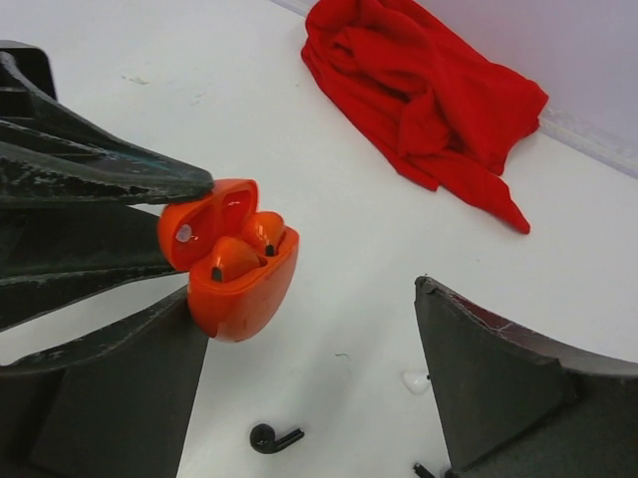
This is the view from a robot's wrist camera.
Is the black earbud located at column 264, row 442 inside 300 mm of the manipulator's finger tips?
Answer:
yes
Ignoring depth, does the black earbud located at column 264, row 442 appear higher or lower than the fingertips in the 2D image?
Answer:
lower
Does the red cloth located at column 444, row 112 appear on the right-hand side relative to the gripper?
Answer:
yes
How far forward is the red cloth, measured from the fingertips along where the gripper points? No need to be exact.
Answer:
249 mm
